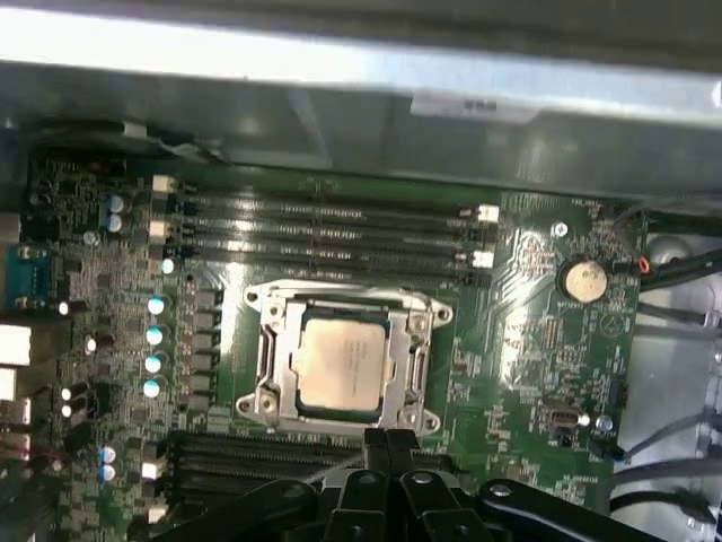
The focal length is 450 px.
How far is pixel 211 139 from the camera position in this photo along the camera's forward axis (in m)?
0.183

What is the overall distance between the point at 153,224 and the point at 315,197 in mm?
75

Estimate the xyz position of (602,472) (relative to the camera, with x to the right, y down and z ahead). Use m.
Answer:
(0.127, 0.102, 0.230)

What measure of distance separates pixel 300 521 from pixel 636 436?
0.724ft

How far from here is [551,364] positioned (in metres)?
0.226

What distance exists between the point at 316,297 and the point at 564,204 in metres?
0.131

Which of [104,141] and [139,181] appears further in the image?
[139,181]

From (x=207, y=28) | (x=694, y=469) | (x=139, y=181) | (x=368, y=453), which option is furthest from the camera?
(x=139, y=181)

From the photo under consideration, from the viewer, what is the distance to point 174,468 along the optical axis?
22.3 cm

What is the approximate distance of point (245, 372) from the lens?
0.227 meters

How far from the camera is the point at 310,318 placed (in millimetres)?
219

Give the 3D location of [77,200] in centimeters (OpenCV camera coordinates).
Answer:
(-14.1, -3.9, 22.1)

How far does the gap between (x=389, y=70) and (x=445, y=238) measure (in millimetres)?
155

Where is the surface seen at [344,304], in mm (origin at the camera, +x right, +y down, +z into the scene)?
(-7, 13, 221)

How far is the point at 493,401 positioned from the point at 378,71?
0.197 meters

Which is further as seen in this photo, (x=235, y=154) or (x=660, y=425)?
(x=660, y=425)

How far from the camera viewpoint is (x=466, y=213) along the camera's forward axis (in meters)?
0.217

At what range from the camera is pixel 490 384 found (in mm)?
227

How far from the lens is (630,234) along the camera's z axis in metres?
0.220

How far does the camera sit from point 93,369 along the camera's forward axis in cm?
22.8

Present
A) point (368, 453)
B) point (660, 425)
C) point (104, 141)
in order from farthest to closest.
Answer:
point (660, 425), point (104, 141), point (368, 453)

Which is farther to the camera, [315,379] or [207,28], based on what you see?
[315,379]

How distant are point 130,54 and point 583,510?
127mm
